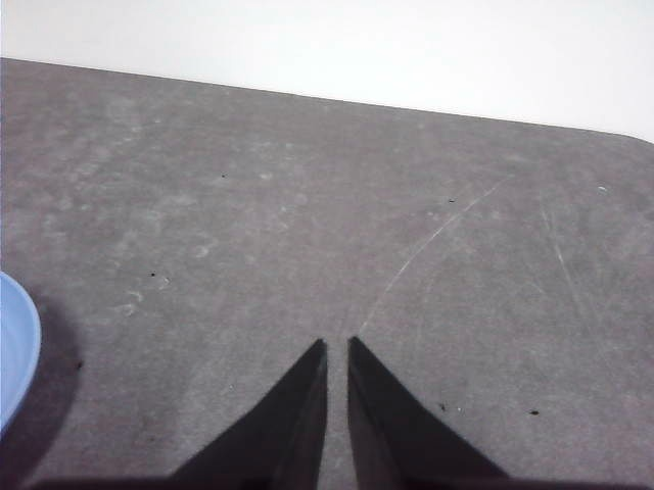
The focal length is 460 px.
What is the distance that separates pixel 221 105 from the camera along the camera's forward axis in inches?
24.21

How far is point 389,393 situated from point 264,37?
65.2 cm

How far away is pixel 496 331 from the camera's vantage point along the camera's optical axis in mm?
316

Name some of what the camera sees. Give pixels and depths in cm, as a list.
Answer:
- blue plate (15, 356): 23.9 cm

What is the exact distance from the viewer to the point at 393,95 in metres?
0.692

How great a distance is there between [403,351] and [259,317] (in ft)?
0.308

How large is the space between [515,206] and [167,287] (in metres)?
0.351

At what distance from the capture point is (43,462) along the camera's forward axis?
203 millimetres

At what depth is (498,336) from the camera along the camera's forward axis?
312mm

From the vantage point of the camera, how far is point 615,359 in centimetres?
30.8

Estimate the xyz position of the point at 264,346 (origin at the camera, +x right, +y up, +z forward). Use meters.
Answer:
(-0.043, -0.062, 0.276)

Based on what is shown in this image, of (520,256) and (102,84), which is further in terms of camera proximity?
(102,84)

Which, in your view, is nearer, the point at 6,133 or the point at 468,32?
the point at 6,133

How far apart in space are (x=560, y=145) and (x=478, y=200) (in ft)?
0.892

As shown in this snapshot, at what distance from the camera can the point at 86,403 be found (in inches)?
9.05

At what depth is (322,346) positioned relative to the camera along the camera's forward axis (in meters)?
0.125

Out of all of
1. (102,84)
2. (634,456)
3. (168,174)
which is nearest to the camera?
(634,456)

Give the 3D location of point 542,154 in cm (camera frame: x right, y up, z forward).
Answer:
(27.9, 12.0, 62.4)
